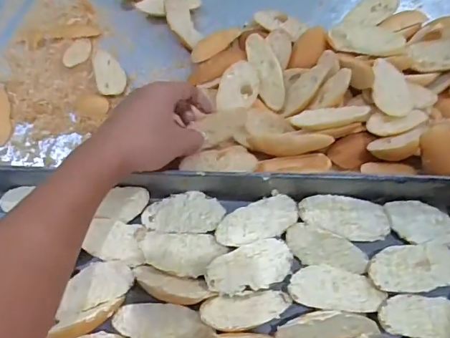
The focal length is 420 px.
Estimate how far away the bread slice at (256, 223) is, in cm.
42.8
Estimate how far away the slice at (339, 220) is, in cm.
42.1
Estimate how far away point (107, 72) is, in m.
0.54
